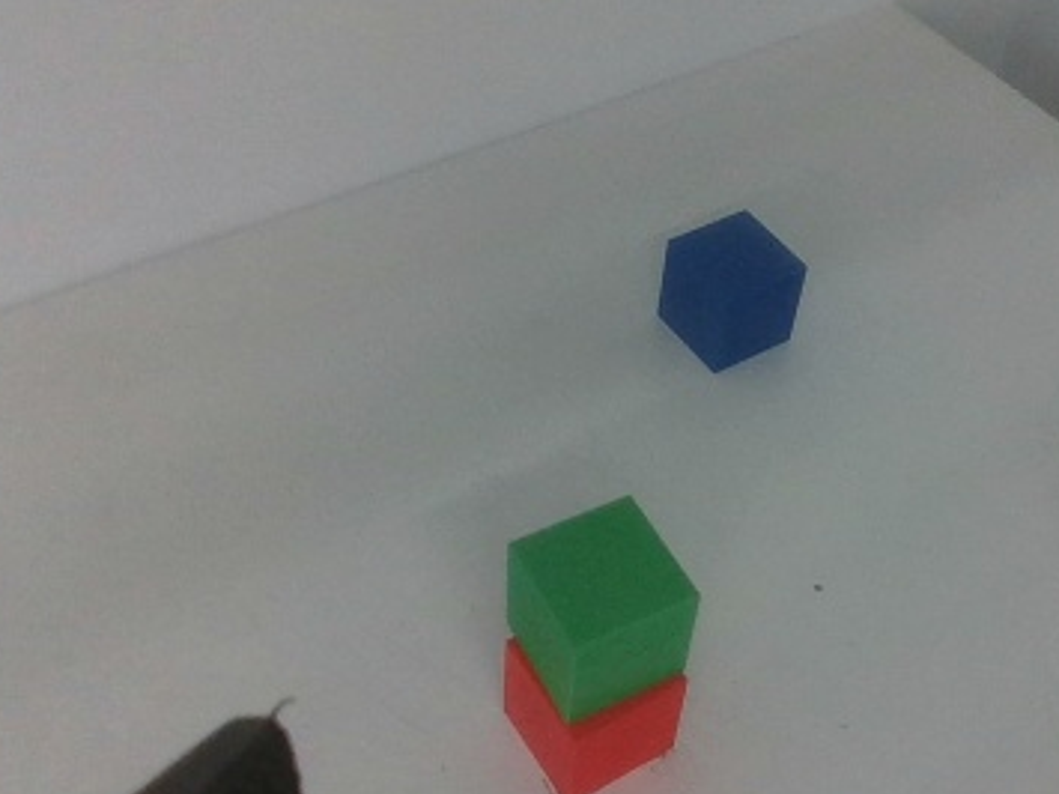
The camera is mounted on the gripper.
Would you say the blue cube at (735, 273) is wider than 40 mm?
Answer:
yes
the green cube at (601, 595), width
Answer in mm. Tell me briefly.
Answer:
62 mm
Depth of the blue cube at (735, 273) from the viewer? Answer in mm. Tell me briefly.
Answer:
The camera is 638 mm from the blue cube at (735, 273).
